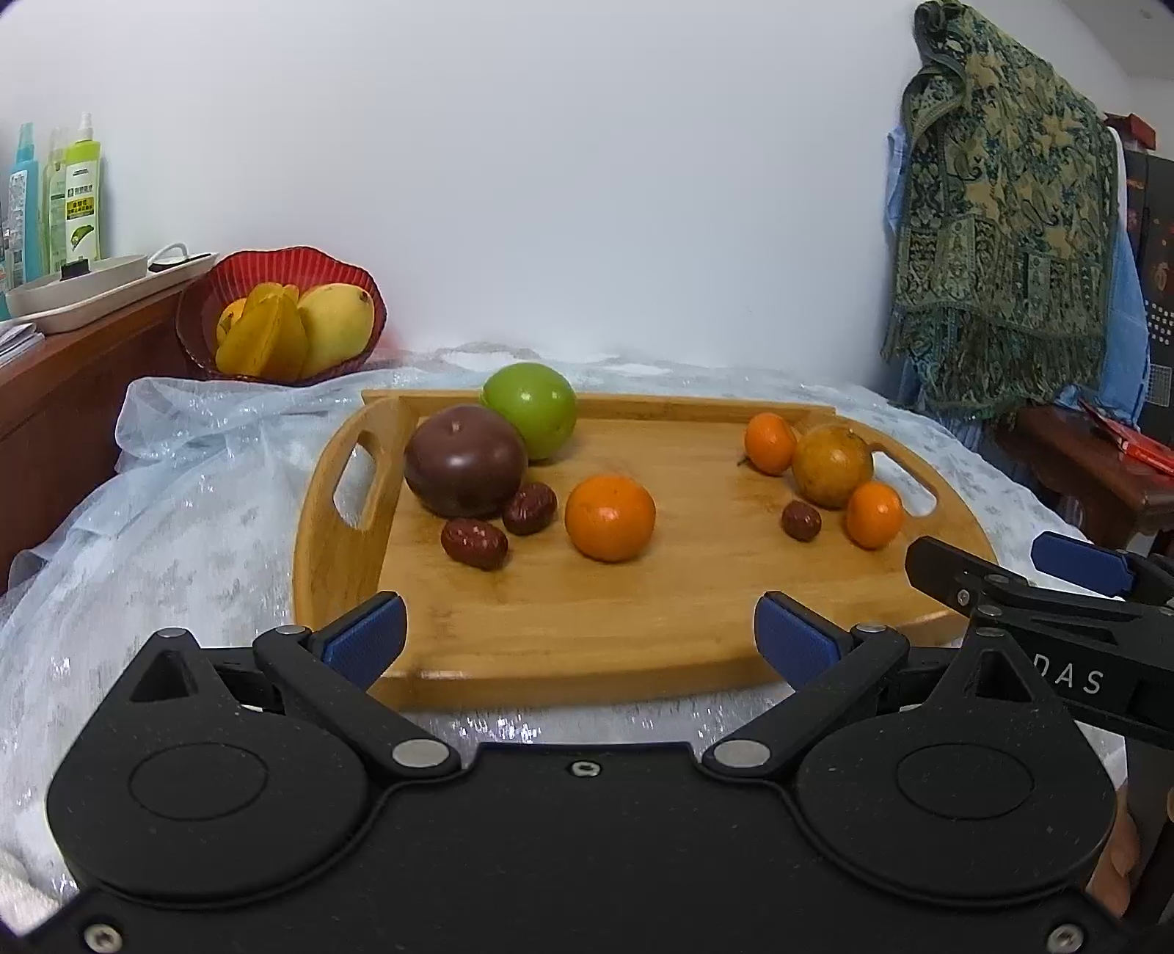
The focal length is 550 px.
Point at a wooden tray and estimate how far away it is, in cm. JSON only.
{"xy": [556, 627], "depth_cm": 21.7}
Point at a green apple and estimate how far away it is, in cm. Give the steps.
Location: (532, 395)
Opposite edges: (504, 367), (566, 440)
Span in pixels = sqrt((566 - 504)^2 + (440 - 367)^2) = 96 px
Physical span: about 5.7 cm
Distance from the camera = focal length * physical span / span in pixels = 550 * 5.7 / 96 = 32.7 cm
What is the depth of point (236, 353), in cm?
39.4
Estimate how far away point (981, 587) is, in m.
0.130
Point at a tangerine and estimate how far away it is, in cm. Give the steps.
Location: (609, 514)
Opposite edges: (564, 518), (654, 518)
Span in pixels = 654 - 564 = 90 px
Physical span: about 4.2 cm
Distance from the camera = focal length * physical span / span in pixels = 550 * 4.2 / 90 = 25.7 cm
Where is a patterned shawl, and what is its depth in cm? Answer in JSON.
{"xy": [1009, 216], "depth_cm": 57.8}
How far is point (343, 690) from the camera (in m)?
0.073
